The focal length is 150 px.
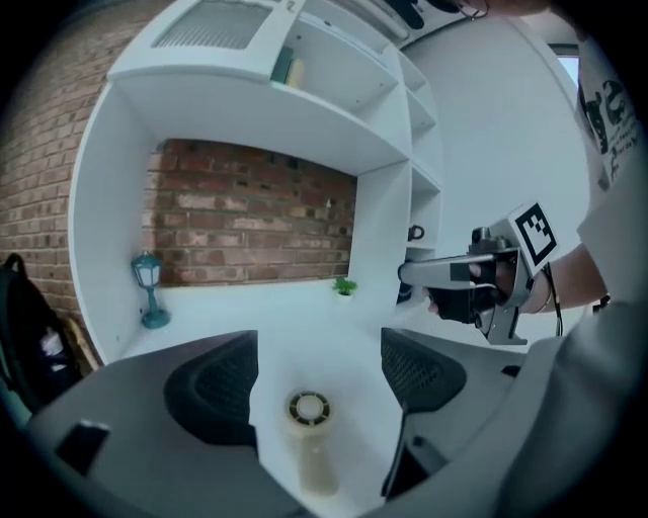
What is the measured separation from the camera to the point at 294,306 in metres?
0.533

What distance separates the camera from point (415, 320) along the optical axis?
0.477m

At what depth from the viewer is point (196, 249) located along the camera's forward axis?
42.5cm

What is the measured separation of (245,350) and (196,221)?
53.2cm

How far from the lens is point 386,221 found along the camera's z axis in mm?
484

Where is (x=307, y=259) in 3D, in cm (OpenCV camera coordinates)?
(-6.9, 1.5, 64.6)

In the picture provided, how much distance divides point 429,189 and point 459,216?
0.173 meters

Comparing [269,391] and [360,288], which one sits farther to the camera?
[360,288]

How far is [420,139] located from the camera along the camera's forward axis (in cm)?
57.2

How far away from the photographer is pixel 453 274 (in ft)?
0.414

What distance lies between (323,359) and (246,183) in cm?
57.8

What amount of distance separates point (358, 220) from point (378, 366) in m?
0.499

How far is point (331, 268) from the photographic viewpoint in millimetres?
723

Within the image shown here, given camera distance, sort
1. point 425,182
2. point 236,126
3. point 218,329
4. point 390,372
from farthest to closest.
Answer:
point 425,182 → point 218,329 → point 236,126 → point 390,372

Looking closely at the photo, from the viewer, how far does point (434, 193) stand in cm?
56.5

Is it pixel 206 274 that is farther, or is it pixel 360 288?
pixel 360 288

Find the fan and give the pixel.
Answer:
(309, 409)

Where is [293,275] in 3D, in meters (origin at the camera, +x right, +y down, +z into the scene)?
(-0.126, 0.082, 0.624)
